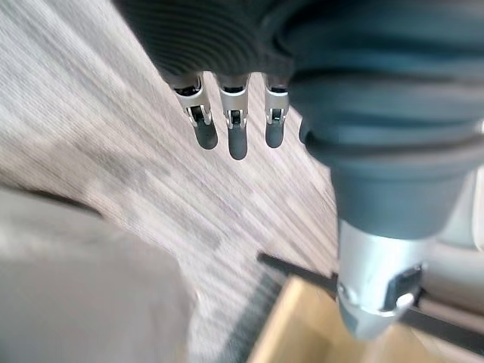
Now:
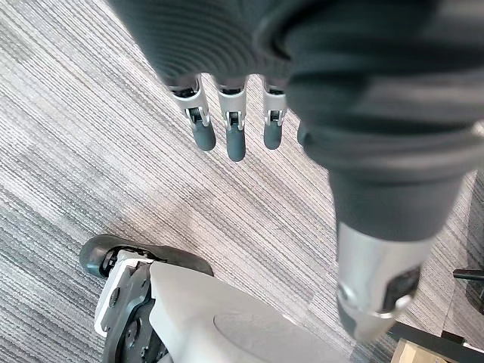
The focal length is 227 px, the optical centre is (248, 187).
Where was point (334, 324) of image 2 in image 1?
[240, 269]
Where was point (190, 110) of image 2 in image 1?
on the gripper
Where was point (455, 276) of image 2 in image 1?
hidden
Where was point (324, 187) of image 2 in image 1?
hidden
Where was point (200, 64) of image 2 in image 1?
on the gripper
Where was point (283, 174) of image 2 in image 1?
hidden
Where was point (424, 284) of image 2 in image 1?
[319, 233]
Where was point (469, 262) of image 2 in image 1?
hidden
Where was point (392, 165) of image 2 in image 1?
on the gripper
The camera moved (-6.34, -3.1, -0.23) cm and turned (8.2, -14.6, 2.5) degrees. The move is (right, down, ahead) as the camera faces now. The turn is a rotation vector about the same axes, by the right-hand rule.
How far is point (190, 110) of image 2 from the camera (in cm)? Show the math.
Match in image 1: it moves with the camera, so can't triangulate
Estimated depth: about 14.4 cm
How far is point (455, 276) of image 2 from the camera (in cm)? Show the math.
Match in image 1: hidden, so can't triangulate
Estimated depth: about 59.0 cm
